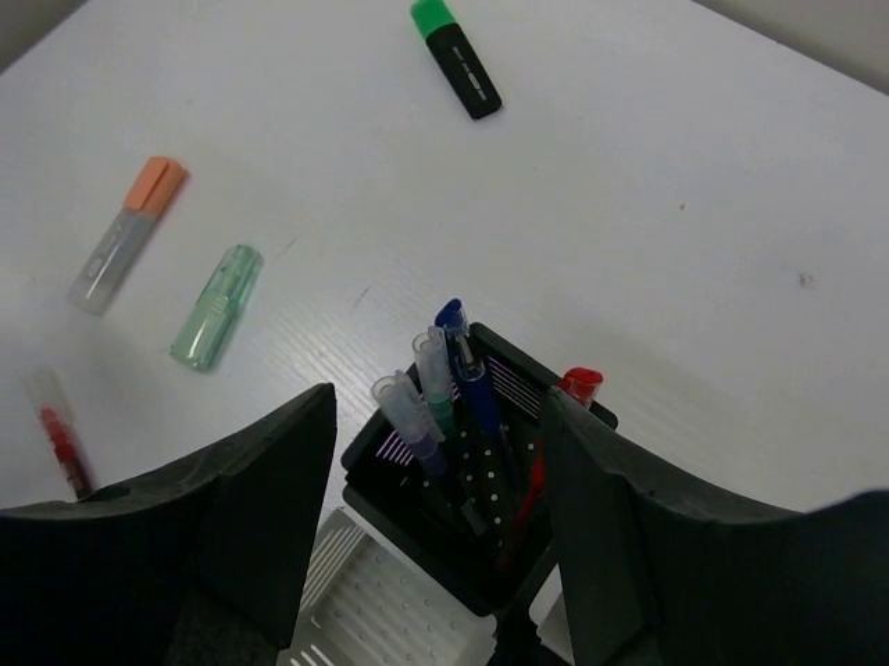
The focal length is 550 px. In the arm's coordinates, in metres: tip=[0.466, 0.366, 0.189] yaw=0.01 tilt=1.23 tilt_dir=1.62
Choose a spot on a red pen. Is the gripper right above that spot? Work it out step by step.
Red pen: pixel (45, 391)
Where the gripper would land: (478, 464)
Offset right in the picture ≈ -0.279 m
Offset up in the picture ≈ 0.047 m
Picture right, in the arm's axes = (cos(yaw), sin(yaw)) = (cos(0.01), sin(0.01)) = (1.000, 0.010)
Picture up, in the arm's axes = (-sin(yaw), cos(yaw)) = (-0.010, 1.000)
Move = offset right × picture right + offset up × picture up = -0.279 × (1.000, 0.010) + 0.047 × (-0.010, 1.000) = (-0.279, 0.044) m
New position = tip + move = (0.466, 0.366) + (-0.279, 0.044) = (0.187, 0.410) m
Length of the move = √((-0.279)² + 0.044²) = 0.282 m
Lined up (within 0.02 m)? 0.282 ≥ 0.02, so no
